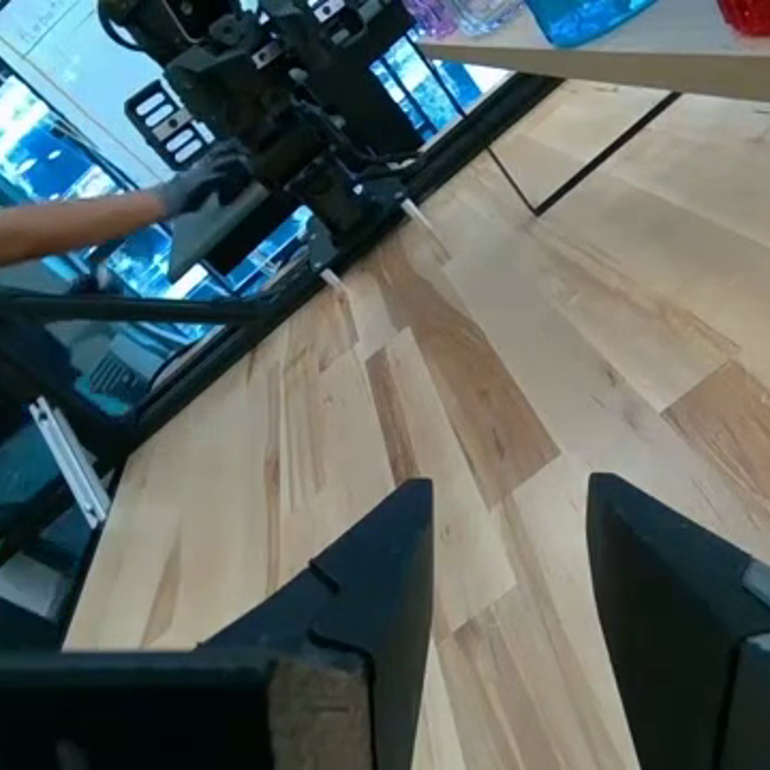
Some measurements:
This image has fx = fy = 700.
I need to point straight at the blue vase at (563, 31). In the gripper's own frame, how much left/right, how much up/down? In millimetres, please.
25 to the right, 83 up
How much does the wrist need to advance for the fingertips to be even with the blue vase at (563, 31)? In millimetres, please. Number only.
143
